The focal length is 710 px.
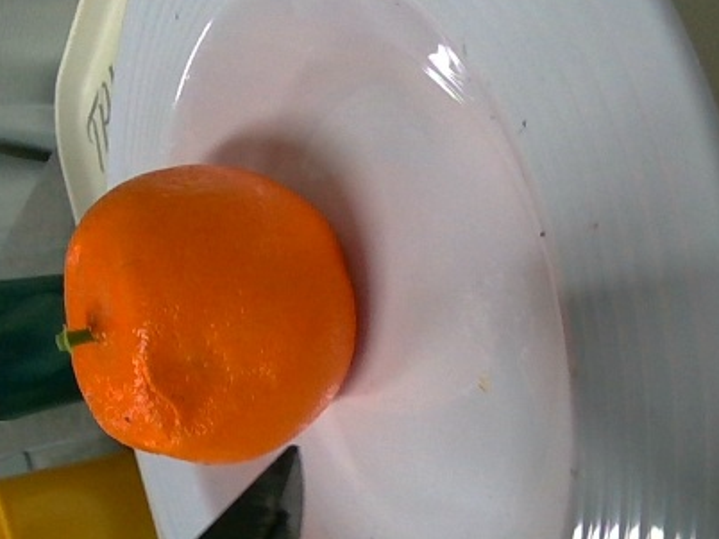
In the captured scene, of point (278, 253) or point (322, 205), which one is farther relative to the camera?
point (322, 205)

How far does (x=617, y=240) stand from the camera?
0.086m

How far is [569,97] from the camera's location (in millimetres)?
91

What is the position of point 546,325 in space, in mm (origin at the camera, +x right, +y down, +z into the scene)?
(35, 10, 132)

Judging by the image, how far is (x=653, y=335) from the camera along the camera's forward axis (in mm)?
83

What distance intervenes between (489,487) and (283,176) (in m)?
0.099

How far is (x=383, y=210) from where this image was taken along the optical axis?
6.55 inches

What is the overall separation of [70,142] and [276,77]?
0.720 feet

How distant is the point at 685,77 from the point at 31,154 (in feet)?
1.445

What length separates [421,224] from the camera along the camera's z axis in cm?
15.7

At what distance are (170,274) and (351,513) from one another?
83mm

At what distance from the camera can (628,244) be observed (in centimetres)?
8.5

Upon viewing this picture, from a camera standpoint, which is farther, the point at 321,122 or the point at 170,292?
the point at 321,122

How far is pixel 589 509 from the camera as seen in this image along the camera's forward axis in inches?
3.68

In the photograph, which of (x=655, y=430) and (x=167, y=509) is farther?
(x=167, y=509)

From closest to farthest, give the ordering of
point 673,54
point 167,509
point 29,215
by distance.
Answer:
point 673,54, point 167,509, point 29,215

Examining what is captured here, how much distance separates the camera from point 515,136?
100 mm

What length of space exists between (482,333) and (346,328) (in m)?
0.037

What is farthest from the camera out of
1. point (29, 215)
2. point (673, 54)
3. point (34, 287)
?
point (29, 215)

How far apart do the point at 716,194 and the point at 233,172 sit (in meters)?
0.123

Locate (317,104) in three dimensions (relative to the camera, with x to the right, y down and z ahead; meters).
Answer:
(-0.010, -0.040, 0.176)

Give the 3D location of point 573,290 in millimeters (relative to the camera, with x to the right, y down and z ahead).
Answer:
(29, 3, 93)

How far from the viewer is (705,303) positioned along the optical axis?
76 mm
